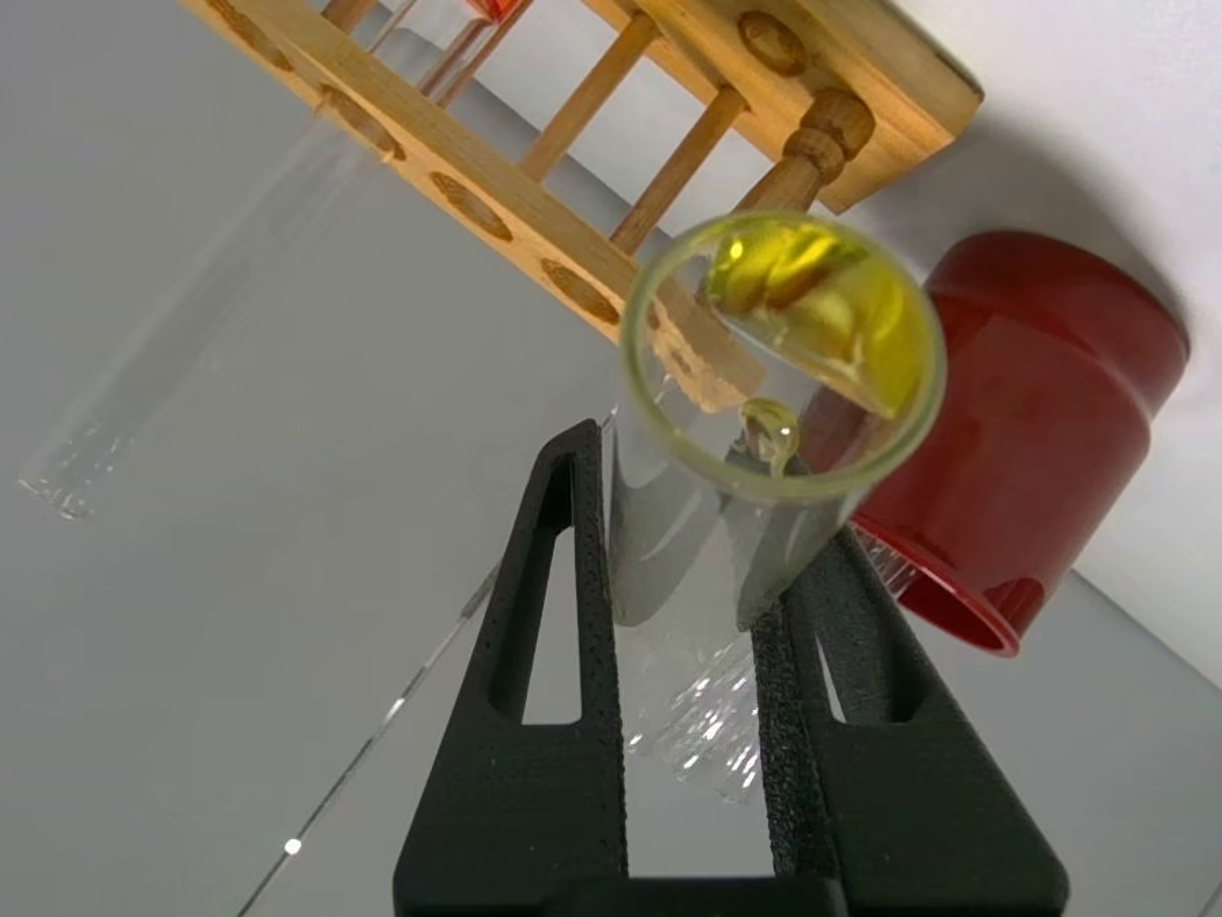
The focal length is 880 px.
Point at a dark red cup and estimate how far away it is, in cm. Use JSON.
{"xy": [991, 506], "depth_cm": 20.6}
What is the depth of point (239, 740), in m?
0.397
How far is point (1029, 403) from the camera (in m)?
0.208
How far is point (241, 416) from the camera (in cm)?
38.8
